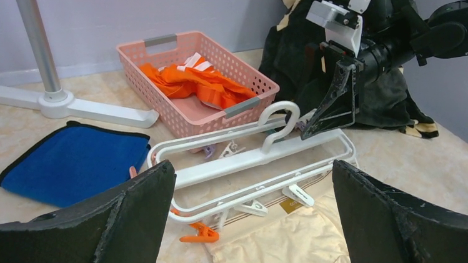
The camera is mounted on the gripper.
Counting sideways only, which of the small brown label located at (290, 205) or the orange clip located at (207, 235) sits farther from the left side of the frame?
the small brown label
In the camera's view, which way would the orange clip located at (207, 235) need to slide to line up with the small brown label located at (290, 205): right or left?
right
